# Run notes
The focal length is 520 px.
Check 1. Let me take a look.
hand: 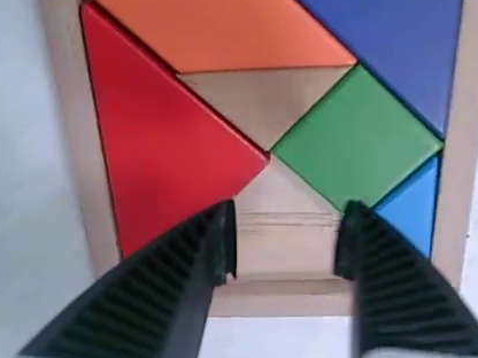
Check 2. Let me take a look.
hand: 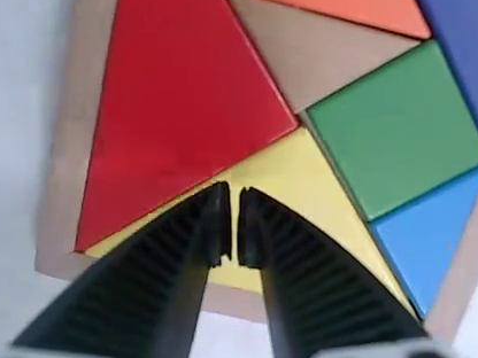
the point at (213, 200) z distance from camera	122 millimetres.
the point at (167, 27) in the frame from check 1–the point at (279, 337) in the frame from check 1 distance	119 millimetres.
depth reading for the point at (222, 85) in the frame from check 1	141 millimetres.
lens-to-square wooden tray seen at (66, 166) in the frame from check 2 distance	136 millimetres.
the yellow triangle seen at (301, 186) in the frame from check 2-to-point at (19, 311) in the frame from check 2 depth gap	21 millimetres.
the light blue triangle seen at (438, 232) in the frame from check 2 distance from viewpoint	136 millimetres.
